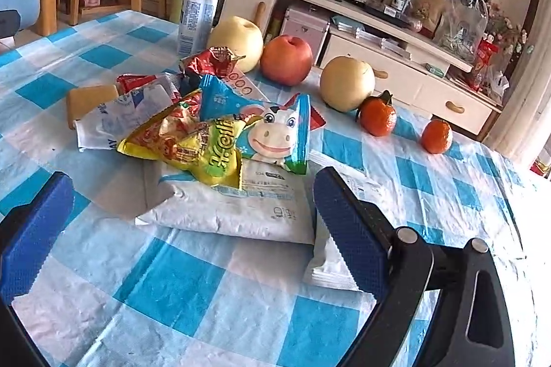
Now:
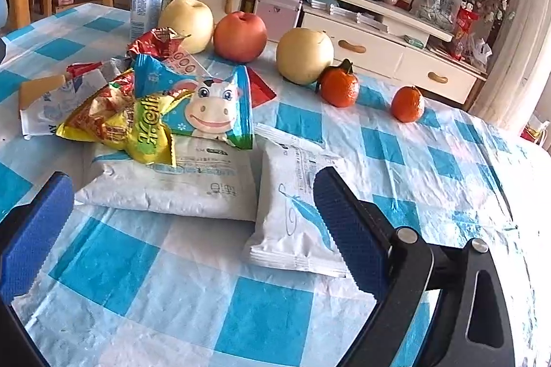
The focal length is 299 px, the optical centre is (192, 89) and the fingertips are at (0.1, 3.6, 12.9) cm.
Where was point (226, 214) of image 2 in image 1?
[288, 237]
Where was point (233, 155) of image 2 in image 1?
[289, 180]
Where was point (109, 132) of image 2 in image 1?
[179, 153]
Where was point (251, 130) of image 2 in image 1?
[306, 156]
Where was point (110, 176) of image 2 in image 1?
[181, 198]
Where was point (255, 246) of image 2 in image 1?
[316, 268]
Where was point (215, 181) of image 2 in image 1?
[277, 206]
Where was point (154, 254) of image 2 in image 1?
[220, 276]
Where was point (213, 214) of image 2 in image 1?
[277, 238]
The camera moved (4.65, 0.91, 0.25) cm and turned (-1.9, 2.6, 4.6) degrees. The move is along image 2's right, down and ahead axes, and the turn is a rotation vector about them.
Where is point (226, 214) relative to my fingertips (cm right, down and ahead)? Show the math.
Same point in image 1: (288, 237)
Lens distortion: too large to triangulate
Depth by eye ≈ 19.6 cm
Right of the camera ≈ 2.3 cm
Down from the camera ≈ 8.8 cm
Offset = (right, down, depth) − fingertips = (2.3, 8.8, 19.6) − (0.1, 3.6, 12.9) = (2.2, 5.2, 6.7) cm
Between the fingers? no
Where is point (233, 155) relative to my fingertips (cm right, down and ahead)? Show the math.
Same point in image 1: (289, 180)
Lens distortion: too large to triangulate
Depth by eye ≈ 25.6 cm
Right of the camera ≈ 3.6 cm
Down from the camera ≈ 5.9 cm
Offset = (right, down, depth) − fingertips = (3.6, 5.9, 25.6) − (0.1, 3.6, 12.9) = (3.5, 2.3, 12.7) cm
Between the fingers? no
